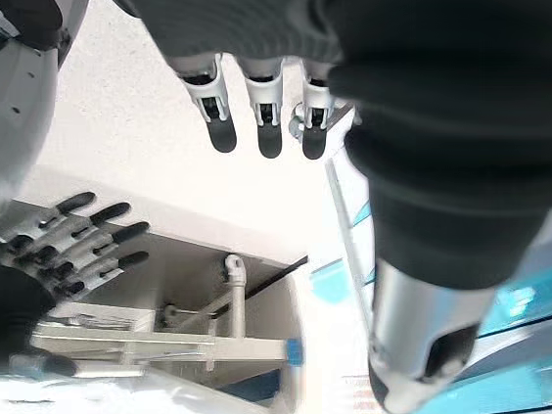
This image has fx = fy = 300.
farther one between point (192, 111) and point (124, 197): point (124, 197)
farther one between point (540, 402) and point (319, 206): point (319, 206)
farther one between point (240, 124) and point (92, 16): point (240, 124)
